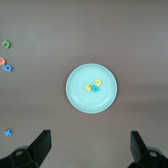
How far should you strafe to line up with the green plate at x=79, y=94 (metres)? Answer in JSON. Use signs: + is right.
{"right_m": -0.074}
Tell me whether the jaws would still fall short of the green plate at x=79, y=94 once pushed 0.9 metres along their axis. Answer in JSON.
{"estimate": false}
